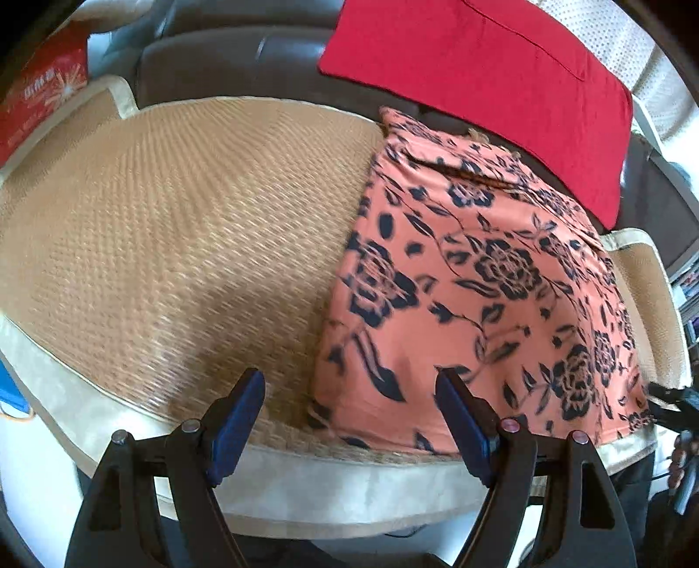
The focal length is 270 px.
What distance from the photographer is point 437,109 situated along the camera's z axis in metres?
0.397

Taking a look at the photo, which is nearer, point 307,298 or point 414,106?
point 307,298

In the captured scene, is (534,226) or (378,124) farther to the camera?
(378,124)

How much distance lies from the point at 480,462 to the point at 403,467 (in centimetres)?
10.1

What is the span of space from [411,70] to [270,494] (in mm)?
599

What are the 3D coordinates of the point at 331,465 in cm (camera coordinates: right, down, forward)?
(-0.9, 9.9, 13.7)

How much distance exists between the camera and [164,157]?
22.6 cm

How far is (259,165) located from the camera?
0.759ft

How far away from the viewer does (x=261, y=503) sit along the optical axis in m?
0.115

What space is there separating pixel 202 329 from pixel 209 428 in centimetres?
9.5

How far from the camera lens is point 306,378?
0.503 feet

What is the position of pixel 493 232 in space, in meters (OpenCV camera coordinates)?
(0.147, -0.064, 0.236)

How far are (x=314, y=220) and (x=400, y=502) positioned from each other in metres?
0.215

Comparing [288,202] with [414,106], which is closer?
[288,202]

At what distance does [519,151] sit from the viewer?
1.363 ft

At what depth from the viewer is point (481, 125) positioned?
15.74 inches

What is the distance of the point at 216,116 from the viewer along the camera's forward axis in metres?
0.297
